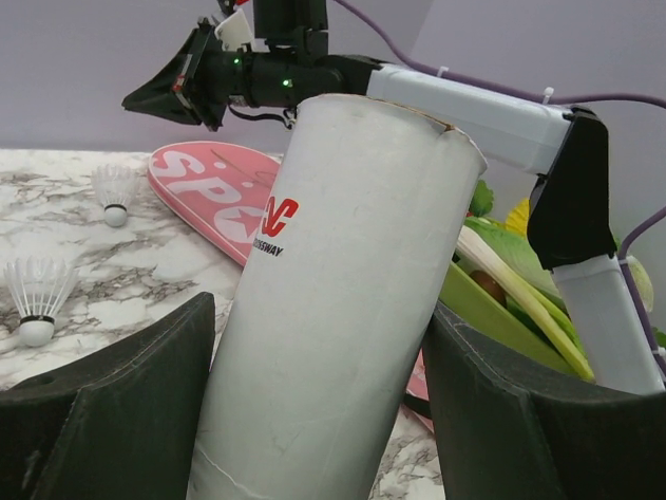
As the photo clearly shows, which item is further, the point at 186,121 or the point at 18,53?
the point at 18,53

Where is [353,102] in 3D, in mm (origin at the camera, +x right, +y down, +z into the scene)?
(5, -39, 109)

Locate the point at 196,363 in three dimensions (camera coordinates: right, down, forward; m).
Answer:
(-0.041, 0.034, 0.124)

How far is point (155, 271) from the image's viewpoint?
517mm

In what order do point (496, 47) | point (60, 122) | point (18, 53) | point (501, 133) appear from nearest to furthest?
1. point (501, 133)
2. point (18, 53)
3. point (60, 122)
4. point (496, 47)

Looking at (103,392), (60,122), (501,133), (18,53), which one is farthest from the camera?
(60,122)

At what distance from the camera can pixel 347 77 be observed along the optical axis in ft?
1.256

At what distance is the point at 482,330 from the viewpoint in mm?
635

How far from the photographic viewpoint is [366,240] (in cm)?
10.6

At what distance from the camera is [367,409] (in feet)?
0.357

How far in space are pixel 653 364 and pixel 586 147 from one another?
0.723 ft

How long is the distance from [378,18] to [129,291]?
27.94 inches

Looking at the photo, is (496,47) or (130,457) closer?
(130,457)

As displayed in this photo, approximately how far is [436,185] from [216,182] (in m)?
0.612

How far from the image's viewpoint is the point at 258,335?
0.110 metres

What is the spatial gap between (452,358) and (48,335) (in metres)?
0.414

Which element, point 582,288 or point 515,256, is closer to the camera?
point 582,288

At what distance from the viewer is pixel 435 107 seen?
36.5 cm

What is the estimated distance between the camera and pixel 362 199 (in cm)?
10.6

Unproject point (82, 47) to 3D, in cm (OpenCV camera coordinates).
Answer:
(-35.2, -28.5, 58.4)

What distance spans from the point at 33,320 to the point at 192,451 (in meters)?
0.352

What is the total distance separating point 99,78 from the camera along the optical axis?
0.622 m

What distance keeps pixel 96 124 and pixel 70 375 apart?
27.72 inches
